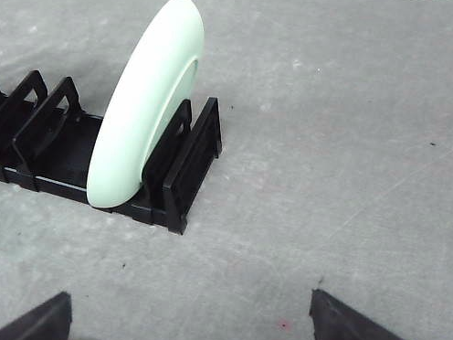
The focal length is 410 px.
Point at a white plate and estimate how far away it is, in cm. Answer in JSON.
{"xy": [158, 76], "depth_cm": 29.6}
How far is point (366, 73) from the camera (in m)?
0.519
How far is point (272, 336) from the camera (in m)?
0.349
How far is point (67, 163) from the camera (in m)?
0.484
